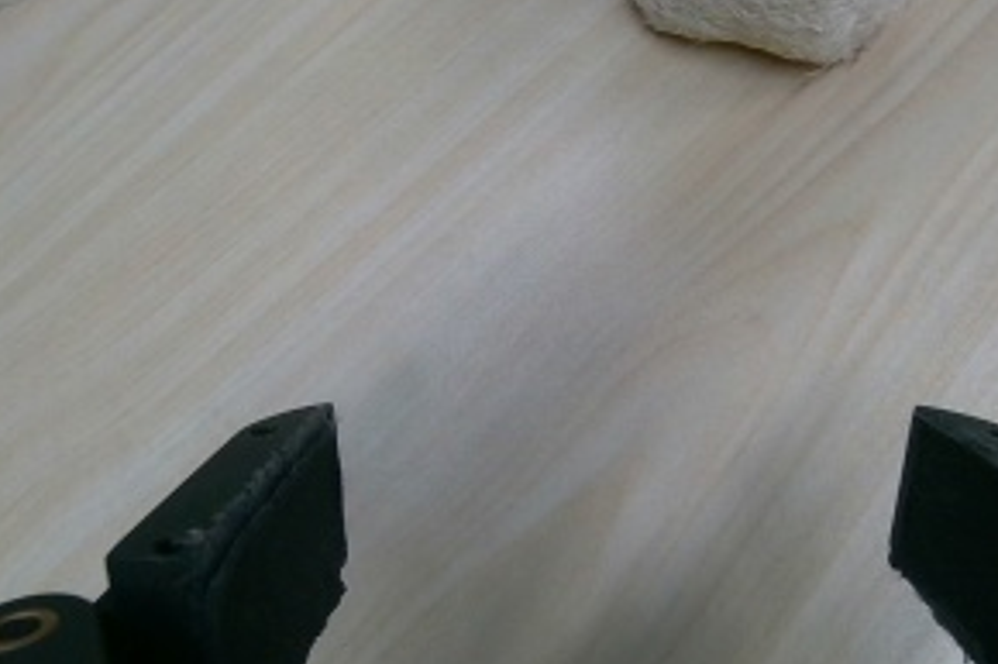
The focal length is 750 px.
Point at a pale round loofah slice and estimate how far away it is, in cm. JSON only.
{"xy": [789, 32], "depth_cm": 15.7}
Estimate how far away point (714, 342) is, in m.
0.148
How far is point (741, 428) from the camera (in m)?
0.143
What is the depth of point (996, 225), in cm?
14.9
